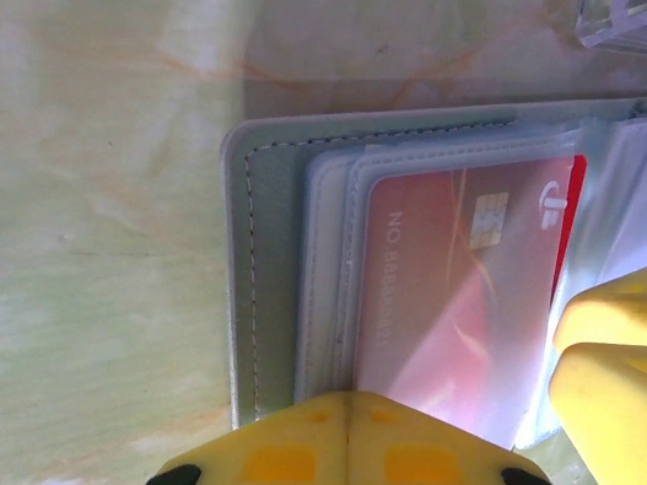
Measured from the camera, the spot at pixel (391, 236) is 3.2 inches away.
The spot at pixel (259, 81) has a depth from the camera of 2.8 inches.
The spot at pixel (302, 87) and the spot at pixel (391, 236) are 1.1 inches apart.
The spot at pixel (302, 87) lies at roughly 2.9 inches from the camera.
